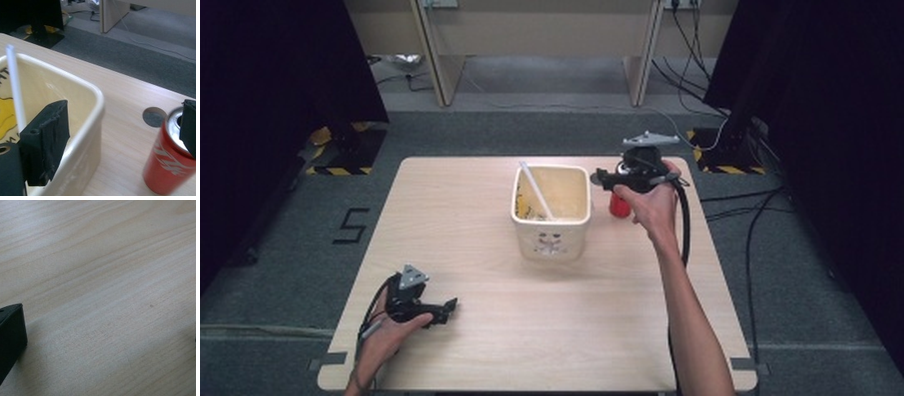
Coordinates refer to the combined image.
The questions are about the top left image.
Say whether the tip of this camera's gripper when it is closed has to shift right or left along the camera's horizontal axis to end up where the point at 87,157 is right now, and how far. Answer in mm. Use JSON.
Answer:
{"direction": "left", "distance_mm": 27}

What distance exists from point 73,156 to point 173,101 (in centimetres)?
28.2

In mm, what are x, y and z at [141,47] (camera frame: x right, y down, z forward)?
(389, -446, 1555)

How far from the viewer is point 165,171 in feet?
0.624

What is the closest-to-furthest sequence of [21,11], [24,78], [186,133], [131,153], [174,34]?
[186,133] < [24,78] < [131,153] < [21,11] < [174,34]

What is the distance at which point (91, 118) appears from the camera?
0.173 meters

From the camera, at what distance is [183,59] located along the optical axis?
144.6 cm

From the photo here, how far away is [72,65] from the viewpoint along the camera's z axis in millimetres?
456

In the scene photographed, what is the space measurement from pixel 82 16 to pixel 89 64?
5.621 feet

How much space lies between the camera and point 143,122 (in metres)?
0.340

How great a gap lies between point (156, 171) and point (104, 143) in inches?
4.70

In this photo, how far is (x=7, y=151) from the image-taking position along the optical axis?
0.063 meters

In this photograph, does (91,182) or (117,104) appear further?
(117,104)

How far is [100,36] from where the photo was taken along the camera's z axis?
1.687 m

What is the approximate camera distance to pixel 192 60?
142.7cm

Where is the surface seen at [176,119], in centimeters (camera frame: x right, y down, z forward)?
(7.7, 2.1, 17.1)

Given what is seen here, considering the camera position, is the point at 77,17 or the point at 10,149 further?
the point at 77,17

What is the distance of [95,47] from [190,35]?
3.112 feet

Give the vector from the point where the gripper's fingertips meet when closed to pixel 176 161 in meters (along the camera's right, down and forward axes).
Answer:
(0.060, 0.054, 0.053)

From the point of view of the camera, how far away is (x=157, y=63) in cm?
141.7

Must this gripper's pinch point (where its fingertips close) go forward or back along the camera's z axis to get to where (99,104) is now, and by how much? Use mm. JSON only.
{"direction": "forward", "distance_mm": 71}

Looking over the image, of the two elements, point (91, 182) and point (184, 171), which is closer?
point (184, 171)

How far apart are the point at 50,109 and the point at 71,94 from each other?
0.471ft

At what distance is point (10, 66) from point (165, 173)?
0.225 m

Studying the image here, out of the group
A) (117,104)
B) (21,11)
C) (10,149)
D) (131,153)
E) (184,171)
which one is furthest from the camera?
(21,11)

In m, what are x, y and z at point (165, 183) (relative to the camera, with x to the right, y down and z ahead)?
(0.083, 0.105, 0.213)

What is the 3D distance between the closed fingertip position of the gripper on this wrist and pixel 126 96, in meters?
0.274
